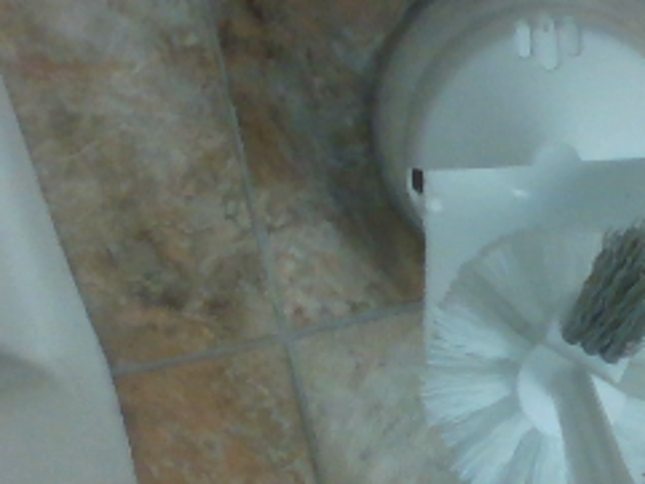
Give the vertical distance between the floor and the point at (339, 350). 0.000 m
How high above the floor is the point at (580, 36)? 0.164 m
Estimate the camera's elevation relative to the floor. 0.673 m
